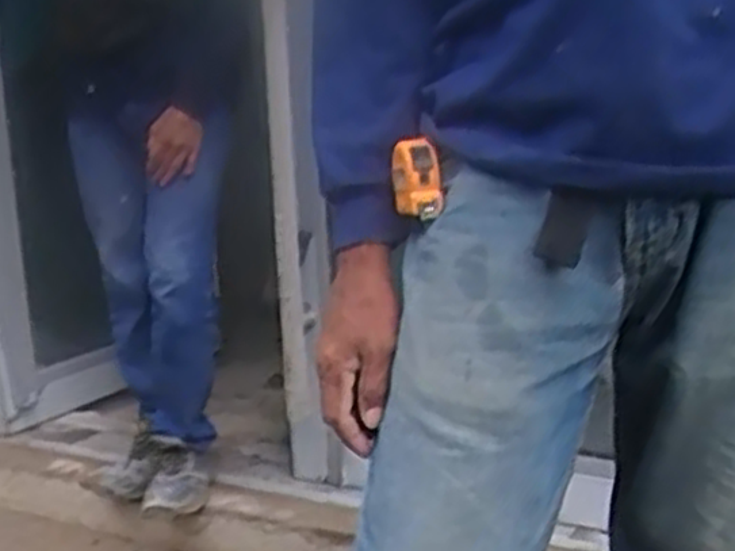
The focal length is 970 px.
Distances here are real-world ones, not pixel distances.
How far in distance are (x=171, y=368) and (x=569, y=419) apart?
1241 mm

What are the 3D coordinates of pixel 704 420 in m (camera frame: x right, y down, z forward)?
(0.254, 0.109, 0.732)

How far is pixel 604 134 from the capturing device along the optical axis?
69.3cm

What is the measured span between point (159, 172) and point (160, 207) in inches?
2.72

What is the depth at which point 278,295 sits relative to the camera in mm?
1918

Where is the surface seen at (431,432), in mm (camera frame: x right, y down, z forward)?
(48, 118, 730)

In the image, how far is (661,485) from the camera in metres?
0.799

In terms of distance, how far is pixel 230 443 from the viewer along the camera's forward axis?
89.29 inches

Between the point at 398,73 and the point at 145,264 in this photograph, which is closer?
the point at 398,73

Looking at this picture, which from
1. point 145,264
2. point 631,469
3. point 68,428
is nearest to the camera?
point 631,469

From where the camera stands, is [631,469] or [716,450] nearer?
[716,450]

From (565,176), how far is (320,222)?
1.305m

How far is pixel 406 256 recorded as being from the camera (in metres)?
0.789

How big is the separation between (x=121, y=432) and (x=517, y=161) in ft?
5.990

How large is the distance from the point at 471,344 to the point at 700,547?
0.850 feet

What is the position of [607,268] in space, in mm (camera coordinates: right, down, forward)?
(174, -5, 710)

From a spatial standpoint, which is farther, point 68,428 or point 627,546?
point 68,428

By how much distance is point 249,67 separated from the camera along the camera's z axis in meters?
2.327

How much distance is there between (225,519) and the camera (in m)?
1.877

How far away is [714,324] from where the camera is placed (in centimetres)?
70.5

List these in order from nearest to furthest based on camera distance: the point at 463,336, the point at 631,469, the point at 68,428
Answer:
the point at 463,336 < the point at 631,469 < the point at 68,428

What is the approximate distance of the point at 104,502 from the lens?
6.574 ft

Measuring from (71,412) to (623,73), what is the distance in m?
2.135
